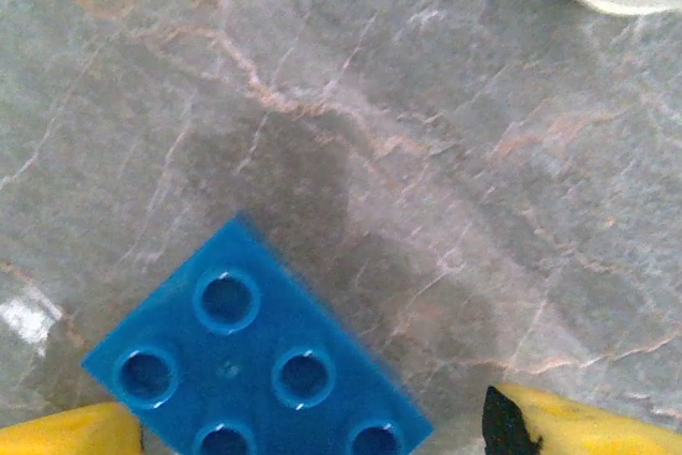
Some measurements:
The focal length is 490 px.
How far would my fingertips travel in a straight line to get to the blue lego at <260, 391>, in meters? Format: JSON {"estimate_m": 0.025}
